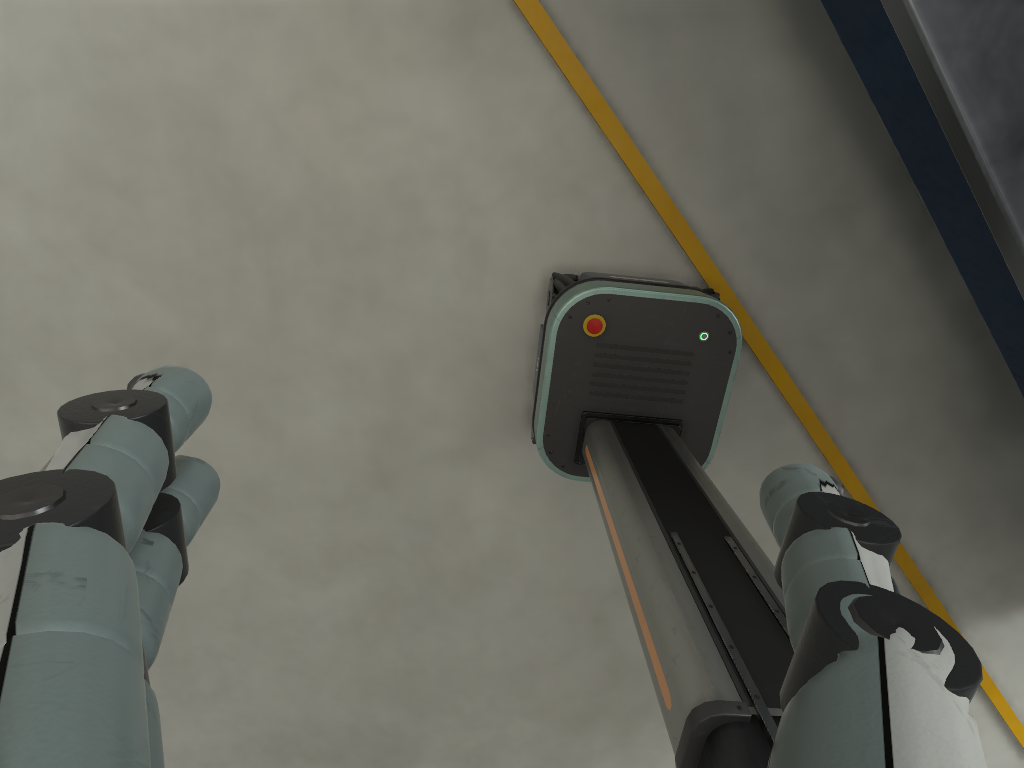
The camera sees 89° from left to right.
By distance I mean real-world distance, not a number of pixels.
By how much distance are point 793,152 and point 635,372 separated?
0.655 meters

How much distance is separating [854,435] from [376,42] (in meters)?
1.583

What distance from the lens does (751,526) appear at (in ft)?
5.131

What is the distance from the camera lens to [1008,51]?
481 millimetres

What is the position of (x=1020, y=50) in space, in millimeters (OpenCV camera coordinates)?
(472, -309, 481)

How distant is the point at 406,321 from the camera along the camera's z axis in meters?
1.341

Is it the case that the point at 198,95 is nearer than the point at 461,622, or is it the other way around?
the point at 198,95

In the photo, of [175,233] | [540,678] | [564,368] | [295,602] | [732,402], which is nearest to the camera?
[564,368]

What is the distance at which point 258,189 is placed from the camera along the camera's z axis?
4.038 ft

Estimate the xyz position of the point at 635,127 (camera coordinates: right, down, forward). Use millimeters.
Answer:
(285, -591, 1196)

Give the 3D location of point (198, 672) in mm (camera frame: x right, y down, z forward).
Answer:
(-1047, 963, 1731)

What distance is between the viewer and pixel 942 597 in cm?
166.2

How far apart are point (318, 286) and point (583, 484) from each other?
2.962ft

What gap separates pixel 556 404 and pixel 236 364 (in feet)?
2.834

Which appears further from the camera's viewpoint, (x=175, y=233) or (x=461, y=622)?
(x=461, y=622)

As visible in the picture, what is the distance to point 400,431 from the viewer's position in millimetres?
1445

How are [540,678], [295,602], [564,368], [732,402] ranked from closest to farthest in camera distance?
[564,368]
[732,402]
[295,602]
[540,678]

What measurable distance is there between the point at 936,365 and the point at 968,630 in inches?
38.77

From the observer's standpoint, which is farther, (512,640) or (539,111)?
(512,640)

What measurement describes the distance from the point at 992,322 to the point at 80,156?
209.2 centimetres

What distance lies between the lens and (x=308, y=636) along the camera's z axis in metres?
1.685

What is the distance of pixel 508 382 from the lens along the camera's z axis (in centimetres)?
140.1

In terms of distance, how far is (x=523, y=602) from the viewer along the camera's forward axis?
164.9cm
